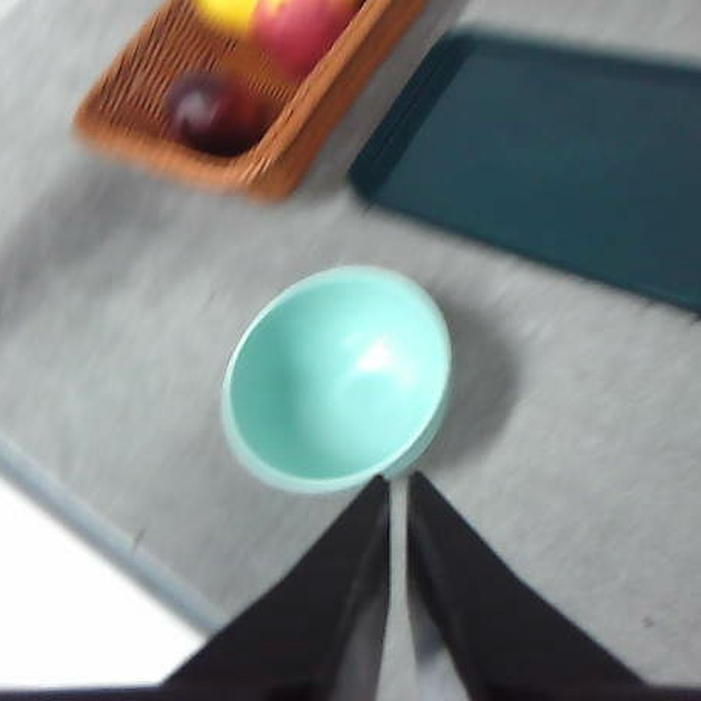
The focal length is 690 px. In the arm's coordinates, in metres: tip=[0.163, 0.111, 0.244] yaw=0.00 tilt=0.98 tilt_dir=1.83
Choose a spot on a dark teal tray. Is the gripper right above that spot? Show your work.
Dark teal tray: pixel (654, 179)
Going straight down, the gripper lands at: (574, 658)
Gap right in the picture ≈ 0.079 m
Gap up in the picture ≈ 0.245 m
Picture right, in the arm's axes = (cos(yaw), sin(yaw)) = (cos(0.00), sin(0.00)) = (1.000, 0.000)
Picture up, in the arm's axes = (-sin(yaw), cos(yaw)) = (0.000, 1.000)
Move = gap right × picture right + gap up × picture up = 0.079 × (1.000, 0.000) + 0.245 × (0.000, 1.000) = (0.079, 0.245) m
Goal = tip + move = (0.163, 0.111) + (0.079, 0.245) = (0.242, 0.356) m
Distance to move = √(0.079² + 0.245²) = 0.257 m
Lined up (within 0.02 m)? 0.257 ≥ 0.02, so no
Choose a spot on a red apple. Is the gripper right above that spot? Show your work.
Red apple: pixel (302, 16)
Going straight down, the gripper lands at: (574, 658)
Gap right in the picture ≈ -0.117 m
Gap up in the picture ≈ 0.384 m
Picture right, in the arm's axes = (cos(yaw), sin(yaw)) = (cos(0.00), sin(0.00)) = (1.000, 0.000)
Picture up, in the arm's axes = (-sin(yaw), cos(yaw)) = (0.000, 1.000)
Move = gap right × picture right + gap up × picture up = -0.117 × (1.000, 0.000) + 0.384 × (0.000, 1.000) = (-0.117, 0.384) m
Goal = tip + move = (0.163, 0.111) + (-0.117, 0.384) = (0.046, 0.495) m
Distance to move = √((-0.117)² + 0.384²) = 0.401 m
Lined up (within 0.02 m)? 0.401 ≥ 0.02, so no
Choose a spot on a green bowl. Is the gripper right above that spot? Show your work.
Green bowl: pixel (340, 371)
Going straight down, the gripper lands at: (574, 658)
Gap right in the picture ≈ -0.110 m
Gap up in the picture ≈ 0.151 m
Picture right, in the arm's axes = (cos(yaw), sin(yaw)) = (cos(0.00), sin(0.00)) = (1.000, 0.000)
Picture up, in the arm's axes = (-sin(yaw), cos(yaw)) = (0.000, 1.000)
Move = gap right × picture right + gap up × picture up = -0.110 × (1.000, 0.000) + 0.151 × (0.000, 1.000) = (-0.110, 0.151) m
Goal = tip + move = (0.163, 0.111) + (-0.110, 0.151) = (0.053, 0.262) m
Distance to move = √((-0.110)² + 0.151²) = 0.187 m
Lined up (within 0.02 m)? 0.187 ≥ 0.02, so no
